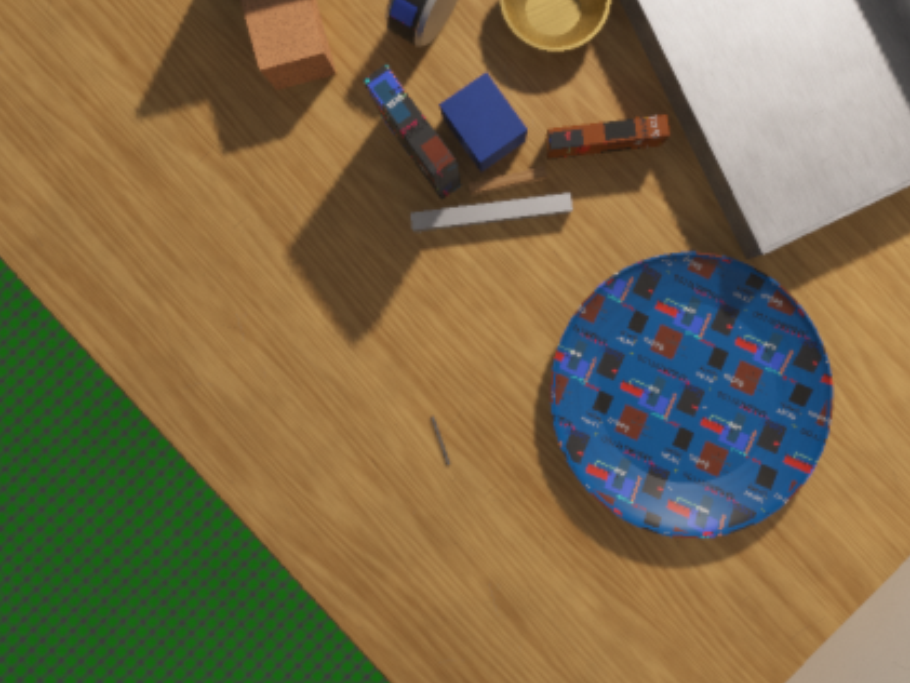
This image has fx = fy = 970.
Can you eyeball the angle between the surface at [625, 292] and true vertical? 63°.
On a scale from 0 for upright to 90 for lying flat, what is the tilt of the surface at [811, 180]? 90°.
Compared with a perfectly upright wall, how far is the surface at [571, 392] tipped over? 64°.
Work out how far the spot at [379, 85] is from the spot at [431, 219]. 138 millimeters.
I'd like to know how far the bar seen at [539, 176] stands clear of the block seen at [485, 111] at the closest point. 10 millimeters.
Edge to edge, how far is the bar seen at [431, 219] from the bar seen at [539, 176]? 10 millimeters.
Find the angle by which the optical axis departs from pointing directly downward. 2°.
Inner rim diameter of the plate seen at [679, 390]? 230 millimeters.
